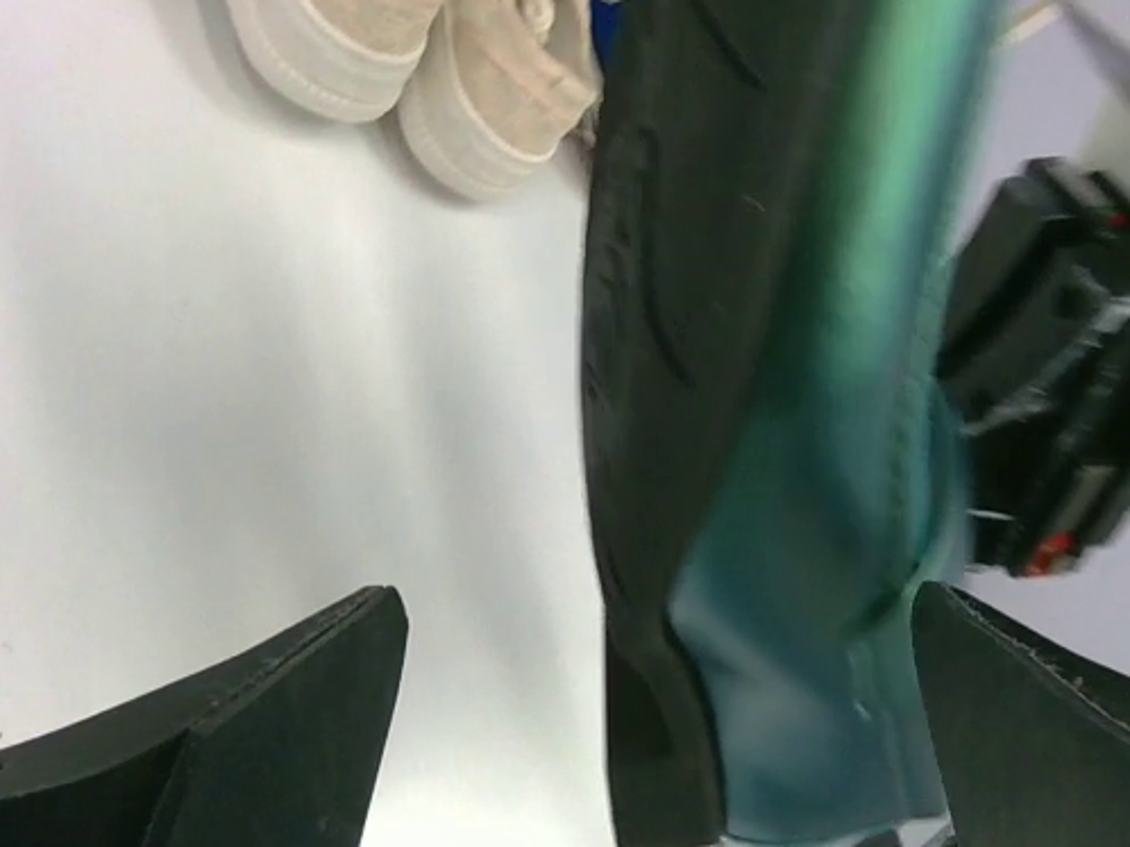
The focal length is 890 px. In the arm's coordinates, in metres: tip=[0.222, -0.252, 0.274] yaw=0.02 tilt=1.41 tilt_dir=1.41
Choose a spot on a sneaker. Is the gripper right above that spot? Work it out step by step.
Sneaker: pixel (332, 21)
Going straight down, the gripper lands at: (137, 772)
Error right in the image: about -0.022 m, ignoring height (the point only appears right of the landing spot because of the viewpoint)
Error up in the image: about 0.301 m
Image right, in the arm's axes = (cos(yaw), sin(yaw)) = (cos(0.02), sin(0.02)) = (1.000, 0.020)
Image up, in the arm's axes = (-sin(yaw), cos(yaw)) = (-0.020, 1.000)
Move = error right * image right + error up * image up = -0.022 * (1.000, 0.020) + 0.301 * (-0.020, 1.000) = (-0.028, 0.301) m
Target = tip + move = (0.222, -0.252) + (-0.028, 0.301) = (0.194, 0.049) m
Distance to move = sqrt((-0.028)^2 + 0.301^2) = 0.302 m
Lined up (within 0.02 m)? 0.302 >= 0.02, so no
